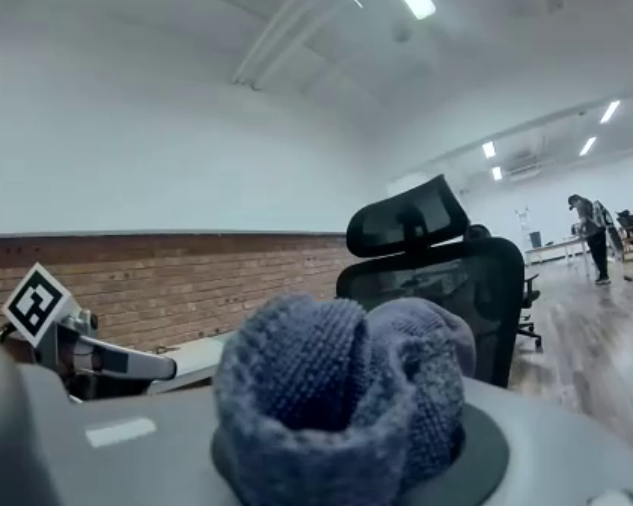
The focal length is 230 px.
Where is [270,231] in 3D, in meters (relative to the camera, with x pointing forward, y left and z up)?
(1.766, 0.354, 0.166)

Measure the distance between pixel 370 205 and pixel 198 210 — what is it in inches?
47.95

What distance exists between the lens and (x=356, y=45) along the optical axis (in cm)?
175.2

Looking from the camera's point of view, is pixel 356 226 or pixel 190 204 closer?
pixel 356 226

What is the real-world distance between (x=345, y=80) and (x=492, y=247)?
8.795 ft

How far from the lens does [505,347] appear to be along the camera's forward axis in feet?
1.046

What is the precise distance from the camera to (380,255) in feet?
2.079

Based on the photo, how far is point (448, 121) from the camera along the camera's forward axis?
2088 mm

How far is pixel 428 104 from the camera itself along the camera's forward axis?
7.323 ft

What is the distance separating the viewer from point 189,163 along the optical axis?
1.441 metres

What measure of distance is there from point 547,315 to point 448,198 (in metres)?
2.852

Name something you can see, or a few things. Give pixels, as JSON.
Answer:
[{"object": "knitted wad", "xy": [333, 417]}]

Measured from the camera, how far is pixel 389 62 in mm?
2078

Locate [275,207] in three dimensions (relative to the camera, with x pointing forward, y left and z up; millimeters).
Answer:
(1833, 336, 365)

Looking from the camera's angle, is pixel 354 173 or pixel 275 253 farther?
pixel 354 173

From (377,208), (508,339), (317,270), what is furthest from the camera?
(317,270)

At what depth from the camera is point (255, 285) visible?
1737 millimetres

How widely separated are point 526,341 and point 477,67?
304.4 centimetres
